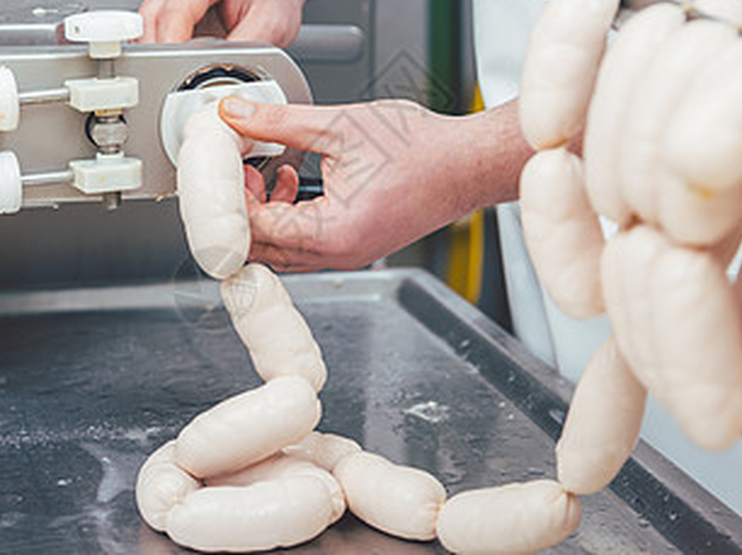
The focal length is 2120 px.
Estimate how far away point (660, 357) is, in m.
1.077
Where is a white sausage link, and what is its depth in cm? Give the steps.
Location: (697, 342)
Edges: (663, 236), (721, 447)
Apparent size = √((721 - 663)² + (447 - 236)²) = 219 px
Actual size ≈ 11.0 cm
Depth = focal length · actual size / apparent size = 2120 · 11.0 / 219 = 106.5 cm
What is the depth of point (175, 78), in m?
1.425
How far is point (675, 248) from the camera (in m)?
1.066
